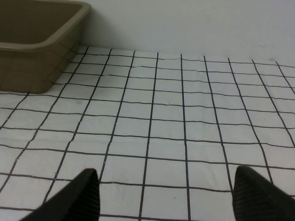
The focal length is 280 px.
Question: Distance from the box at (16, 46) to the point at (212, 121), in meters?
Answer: 0.287 meters

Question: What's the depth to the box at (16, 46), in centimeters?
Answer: 38.9 centimeters

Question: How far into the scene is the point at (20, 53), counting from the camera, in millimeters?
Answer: 395 millimeters

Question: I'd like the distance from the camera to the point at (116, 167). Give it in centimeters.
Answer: 31.9 centimeters

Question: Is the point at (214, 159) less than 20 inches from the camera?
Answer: Yep

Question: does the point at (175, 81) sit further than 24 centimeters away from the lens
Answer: Yep

